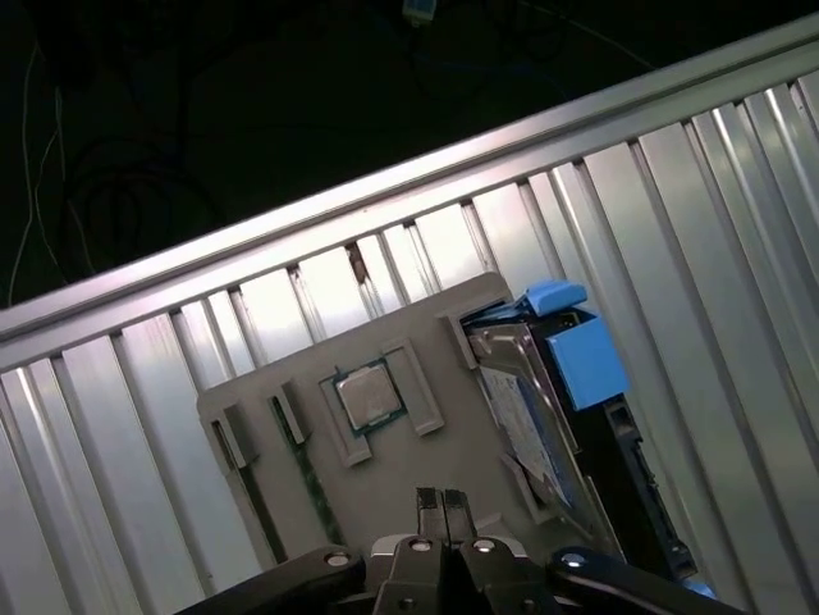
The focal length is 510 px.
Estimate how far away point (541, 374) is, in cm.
17.4
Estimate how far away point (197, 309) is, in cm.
32.1
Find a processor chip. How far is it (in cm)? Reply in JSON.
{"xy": [365, 390], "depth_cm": 30.6}
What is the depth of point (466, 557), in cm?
10.9
